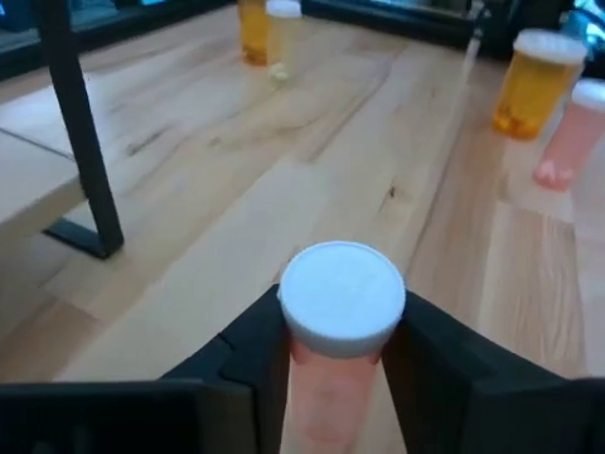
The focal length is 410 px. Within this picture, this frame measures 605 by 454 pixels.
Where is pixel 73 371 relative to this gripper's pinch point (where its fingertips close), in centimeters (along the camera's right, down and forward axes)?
(-8.9, 3.1, 3.1)

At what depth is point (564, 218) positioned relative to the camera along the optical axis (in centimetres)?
24.2

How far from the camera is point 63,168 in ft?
0.505

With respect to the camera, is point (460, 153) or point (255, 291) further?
point (460, 153)

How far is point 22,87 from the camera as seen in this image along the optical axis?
0.300 meters

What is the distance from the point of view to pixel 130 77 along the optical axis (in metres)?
0.333

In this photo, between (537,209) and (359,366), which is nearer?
(359,366)

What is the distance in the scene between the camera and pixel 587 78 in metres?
0.441

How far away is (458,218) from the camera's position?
0.759 feet

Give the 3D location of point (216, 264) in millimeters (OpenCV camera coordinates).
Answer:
(-40, 17, 186)

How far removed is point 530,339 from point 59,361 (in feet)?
0.607

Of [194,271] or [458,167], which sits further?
[458,167]

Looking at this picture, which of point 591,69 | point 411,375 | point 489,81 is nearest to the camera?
point 411,375

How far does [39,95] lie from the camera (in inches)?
11.57

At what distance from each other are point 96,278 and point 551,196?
0.863ft

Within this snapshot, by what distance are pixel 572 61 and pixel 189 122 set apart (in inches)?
10.41

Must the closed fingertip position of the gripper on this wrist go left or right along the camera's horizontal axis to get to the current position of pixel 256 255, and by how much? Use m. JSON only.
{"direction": "left", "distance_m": 0.030}

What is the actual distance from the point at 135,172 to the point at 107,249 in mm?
70

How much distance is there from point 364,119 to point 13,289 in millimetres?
250

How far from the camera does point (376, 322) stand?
0.257ft

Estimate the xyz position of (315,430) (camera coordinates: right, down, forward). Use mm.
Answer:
(4, 59, 118)

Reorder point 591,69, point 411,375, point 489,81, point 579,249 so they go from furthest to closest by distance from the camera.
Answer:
point 591,69 > point 489,81 > point 579,249 > point 411,375

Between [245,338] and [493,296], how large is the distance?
152mm

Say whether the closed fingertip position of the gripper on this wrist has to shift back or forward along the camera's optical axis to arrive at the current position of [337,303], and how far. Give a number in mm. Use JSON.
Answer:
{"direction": "back", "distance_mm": 29}

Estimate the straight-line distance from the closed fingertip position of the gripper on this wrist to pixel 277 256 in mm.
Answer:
87

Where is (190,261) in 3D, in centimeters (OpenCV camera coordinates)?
(-5.1, 1.6, 18.6)

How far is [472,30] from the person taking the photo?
1.512 ft
